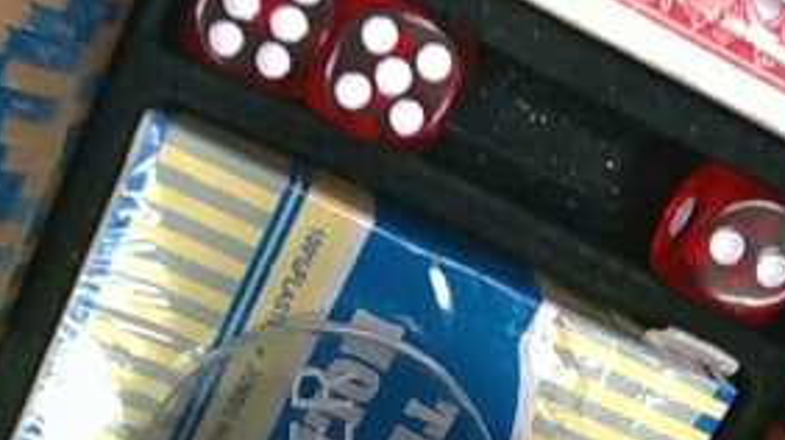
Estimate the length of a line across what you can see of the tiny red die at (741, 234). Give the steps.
Physical size ≈ 1.7 cm
Edge pixels: (706, 301), (765, 190)
Apparent size = sqrt((765 - 706)^2 + (301 - 190)^2) = 126 px
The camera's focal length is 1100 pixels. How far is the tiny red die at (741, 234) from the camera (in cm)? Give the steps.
Depth = focal length * physical size / apparent size = 1100 * 1.7 / 126 = 14.8 cm
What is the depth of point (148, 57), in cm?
13.8
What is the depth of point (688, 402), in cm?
15.6
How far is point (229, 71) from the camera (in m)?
0.138
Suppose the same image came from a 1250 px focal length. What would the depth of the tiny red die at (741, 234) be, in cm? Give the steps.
Depth = focal length * physical size / apparent size = 1250 * 1.7 / 126 = 16.9 cm
